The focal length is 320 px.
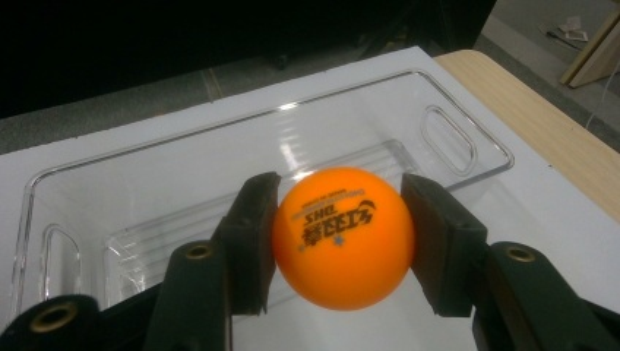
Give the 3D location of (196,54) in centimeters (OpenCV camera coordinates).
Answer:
(-44.5, -48.4, 125.6)

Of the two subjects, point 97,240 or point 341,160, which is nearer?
point 97,240

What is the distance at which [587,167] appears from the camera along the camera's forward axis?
29.8cm

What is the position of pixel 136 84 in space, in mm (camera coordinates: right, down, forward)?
(-681, -366, 1249)

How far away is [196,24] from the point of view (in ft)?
3.80

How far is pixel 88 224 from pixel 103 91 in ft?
4.13

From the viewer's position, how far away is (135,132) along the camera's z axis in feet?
0.96

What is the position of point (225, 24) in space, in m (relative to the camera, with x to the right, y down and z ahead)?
(-0.315, -0.580, 1.202)

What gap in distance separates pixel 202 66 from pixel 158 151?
1.26 meters

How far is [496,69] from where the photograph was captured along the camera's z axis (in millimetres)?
391

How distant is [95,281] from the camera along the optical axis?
0.21 m

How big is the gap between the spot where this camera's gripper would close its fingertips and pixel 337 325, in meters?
0.12

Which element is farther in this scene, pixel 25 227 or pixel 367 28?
pixel 367 28

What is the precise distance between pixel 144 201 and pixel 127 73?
1.21 metres

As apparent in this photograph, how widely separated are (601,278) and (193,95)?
131.4 cm

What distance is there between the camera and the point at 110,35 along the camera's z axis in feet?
3.52

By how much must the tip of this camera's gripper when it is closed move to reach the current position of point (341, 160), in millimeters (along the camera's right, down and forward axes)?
(19, -22, 161)

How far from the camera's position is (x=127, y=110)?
122.4 centimetres

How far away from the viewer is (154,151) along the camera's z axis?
192 mm

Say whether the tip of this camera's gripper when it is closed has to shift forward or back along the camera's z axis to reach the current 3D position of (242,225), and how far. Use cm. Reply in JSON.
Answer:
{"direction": "back", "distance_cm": 5.1}

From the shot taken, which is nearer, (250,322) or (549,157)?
(250,322)

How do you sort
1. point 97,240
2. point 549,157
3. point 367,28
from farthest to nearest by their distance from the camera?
point 367,28 → point 549,157 → point 97,240

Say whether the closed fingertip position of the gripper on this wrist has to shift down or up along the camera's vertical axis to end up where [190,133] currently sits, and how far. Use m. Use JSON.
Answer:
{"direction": "up", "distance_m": 0.034}

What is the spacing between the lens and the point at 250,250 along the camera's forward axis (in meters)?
0.06

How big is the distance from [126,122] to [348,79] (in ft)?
3.69

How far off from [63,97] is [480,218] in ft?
4.74

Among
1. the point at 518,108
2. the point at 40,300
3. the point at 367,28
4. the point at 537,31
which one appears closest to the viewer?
the point at 40,300
